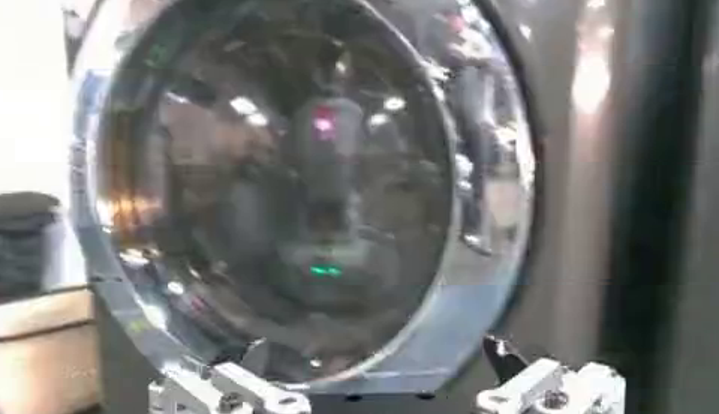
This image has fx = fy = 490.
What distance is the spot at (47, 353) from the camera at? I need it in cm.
96.6
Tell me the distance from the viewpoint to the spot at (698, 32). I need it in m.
0.409
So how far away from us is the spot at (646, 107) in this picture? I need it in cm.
43.3
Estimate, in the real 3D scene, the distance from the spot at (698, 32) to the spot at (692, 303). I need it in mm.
235
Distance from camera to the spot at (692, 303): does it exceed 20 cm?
yes
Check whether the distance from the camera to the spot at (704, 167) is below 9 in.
no
